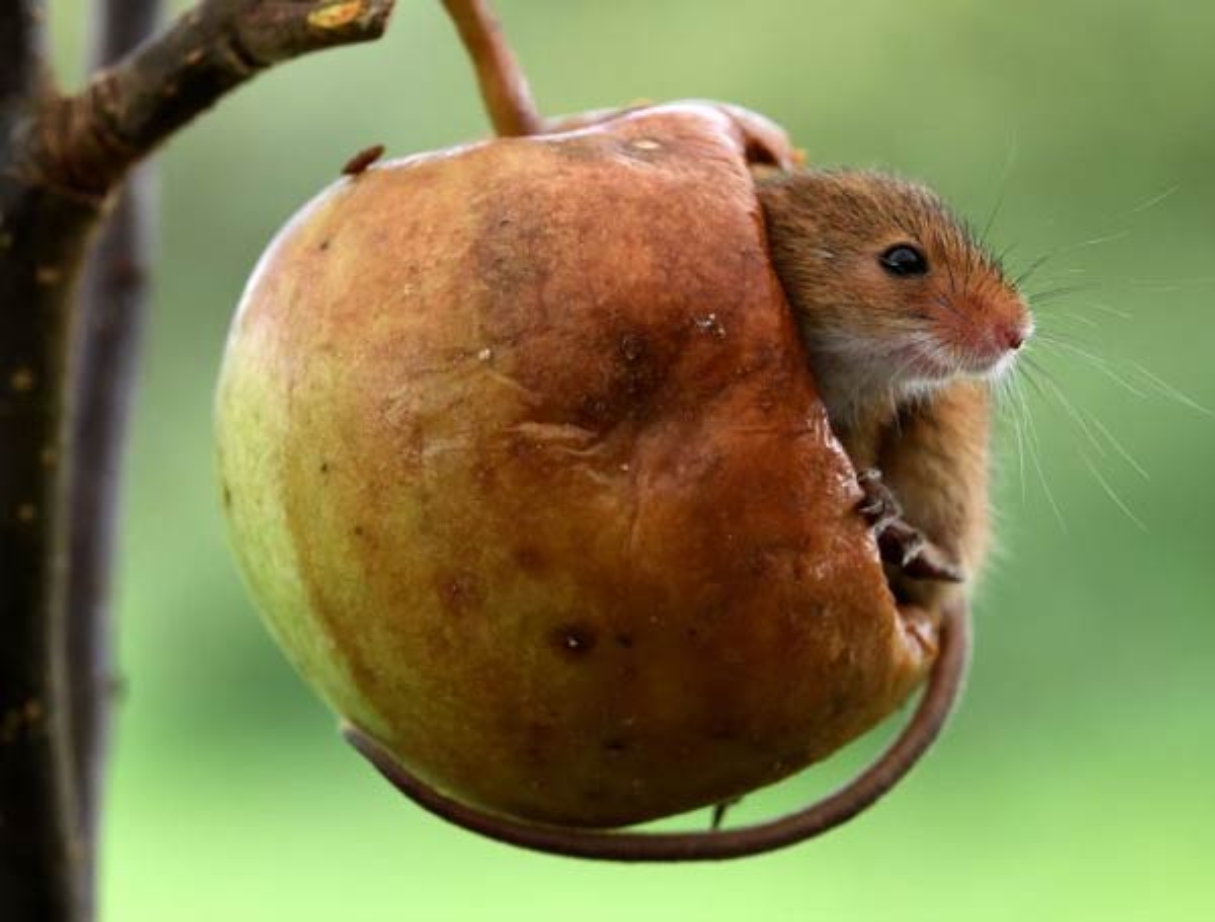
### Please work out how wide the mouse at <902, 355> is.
approx. 2.0 cm

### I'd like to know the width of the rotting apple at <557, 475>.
approx. 6.0 cm

